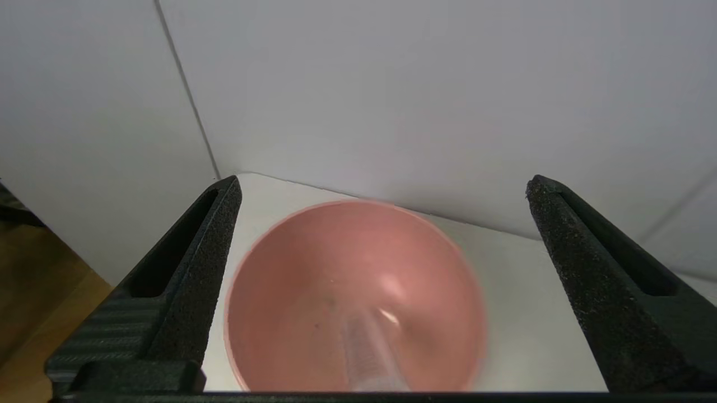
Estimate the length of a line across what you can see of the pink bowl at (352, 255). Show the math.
Physical size ≈ 14.7 cm
Edge pixels: (228, 295), (480, 295)
Apparent size = 480 − 228 = 252 px
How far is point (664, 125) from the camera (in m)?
0.232
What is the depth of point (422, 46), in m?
0.230
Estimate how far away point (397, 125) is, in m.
0.282
